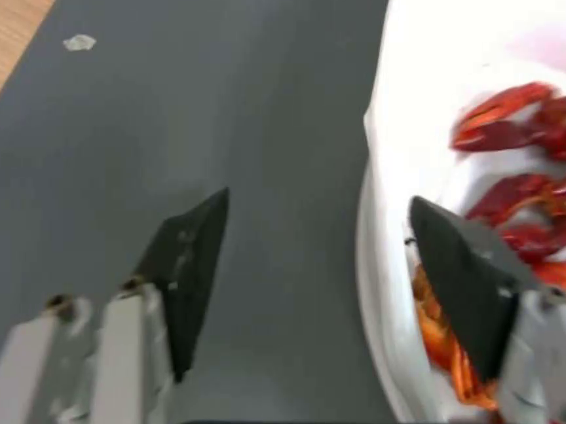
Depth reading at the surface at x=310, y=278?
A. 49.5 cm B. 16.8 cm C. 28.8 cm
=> B.
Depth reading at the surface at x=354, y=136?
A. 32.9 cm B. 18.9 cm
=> B.
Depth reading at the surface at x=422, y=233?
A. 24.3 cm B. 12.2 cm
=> B.
